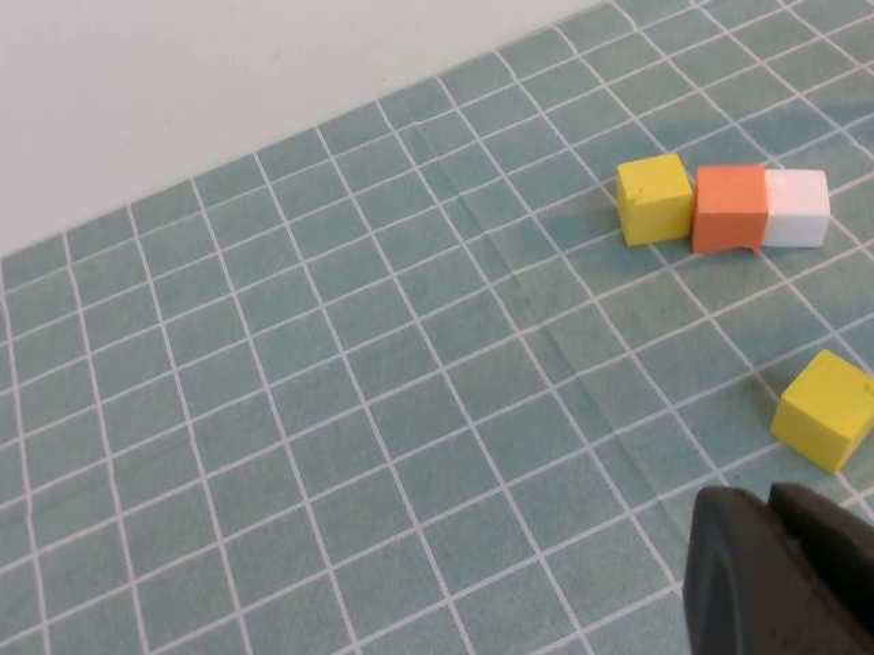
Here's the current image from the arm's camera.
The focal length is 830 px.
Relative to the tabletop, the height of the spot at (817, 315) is 0.0 centimeters.
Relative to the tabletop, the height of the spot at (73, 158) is 5.4 centimeters.
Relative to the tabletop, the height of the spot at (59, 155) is 6.0 centimeters.
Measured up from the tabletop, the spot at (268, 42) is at 7.9 centimeters.
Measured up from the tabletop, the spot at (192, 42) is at 9.9 centimeters.
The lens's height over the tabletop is 39.5 centimeters.
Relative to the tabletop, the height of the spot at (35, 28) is 14.6 centimeters.
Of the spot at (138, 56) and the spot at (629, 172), the spot at (629, 172) is lower.
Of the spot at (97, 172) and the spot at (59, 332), the spot at (59, 332) is lower.
